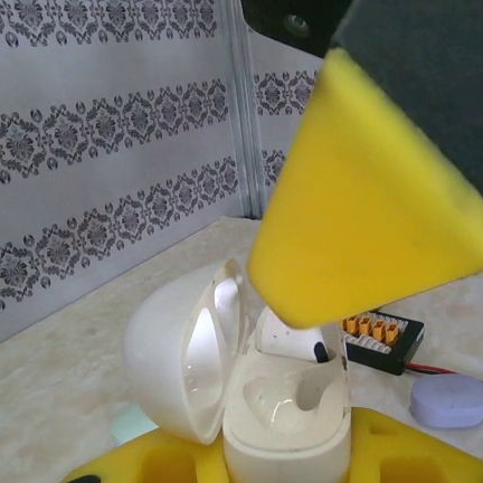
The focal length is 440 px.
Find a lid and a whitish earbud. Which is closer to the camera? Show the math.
Lid: pixel (179, 358), depth ~ 6.2 cm
Whitish earbud: pixel (287, 339), depth ~ 8.7 cm
Compare the depths: 6.2 < 8.7
Closer: lid
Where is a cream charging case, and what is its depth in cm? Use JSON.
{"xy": [285, 447], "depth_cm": 6.1}
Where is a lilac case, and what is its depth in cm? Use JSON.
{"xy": [450, 399], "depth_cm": 33.8}
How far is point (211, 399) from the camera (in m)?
0.07
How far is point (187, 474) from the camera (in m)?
0.07
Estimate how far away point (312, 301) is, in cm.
6.8
